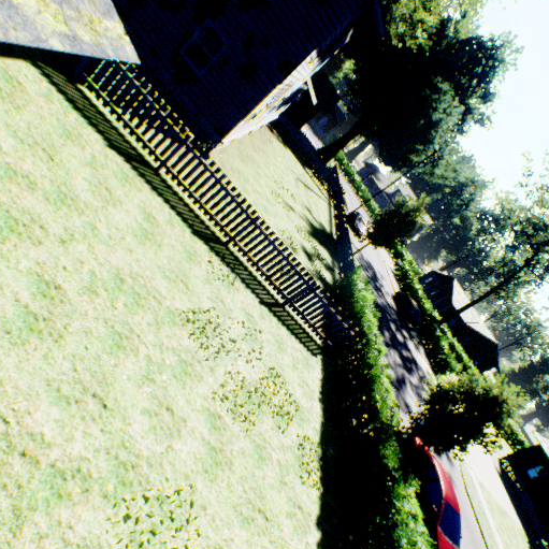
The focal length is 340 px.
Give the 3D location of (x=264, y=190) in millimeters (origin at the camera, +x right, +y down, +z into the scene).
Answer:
(-472, -4658, 20017)

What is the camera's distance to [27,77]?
9.19 meters

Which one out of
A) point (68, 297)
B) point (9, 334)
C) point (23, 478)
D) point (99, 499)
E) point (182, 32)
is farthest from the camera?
point (182, 32)

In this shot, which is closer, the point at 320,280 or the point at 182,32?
the point at 182,32

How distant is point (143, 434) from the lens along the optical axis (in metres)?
5.86

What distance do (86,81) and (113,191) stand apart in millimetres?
3995

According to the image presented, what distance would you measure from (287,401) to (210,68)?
12.4 meters

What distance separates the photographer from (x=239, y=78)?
45.2 feet

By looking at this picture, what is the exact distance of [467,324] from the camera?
163ft

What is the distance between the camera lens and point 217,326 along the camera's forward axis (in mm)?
9149

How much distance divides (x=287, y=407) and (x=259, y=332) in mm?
2455

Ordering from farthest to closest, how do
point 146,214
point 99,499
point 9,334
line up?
point 146,214 > point 9,334 > point 99,499

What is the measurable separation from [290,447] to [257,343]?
121 inches

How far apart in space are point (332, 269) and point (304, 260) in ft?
14.4

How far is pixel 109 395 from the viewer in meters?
5.82

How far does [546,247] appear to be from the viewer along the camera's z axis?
35083mm

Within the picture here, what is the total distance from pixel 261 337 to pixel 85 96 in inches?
341

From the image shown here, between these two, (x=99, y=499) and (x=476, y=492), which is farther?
(x=476, y=492)

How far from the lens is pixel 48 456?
15.4ft

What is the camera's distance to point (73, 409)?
5.28 metres

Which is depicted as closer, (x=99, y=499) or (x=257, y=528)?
(x=99, y=499)

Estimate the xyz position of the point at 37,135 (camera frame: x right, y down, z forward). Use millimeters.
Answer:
(-5164, -2989, 8239)

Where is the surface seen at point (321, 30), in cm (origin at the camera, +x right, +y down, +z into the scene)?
(172, -852, 1276)
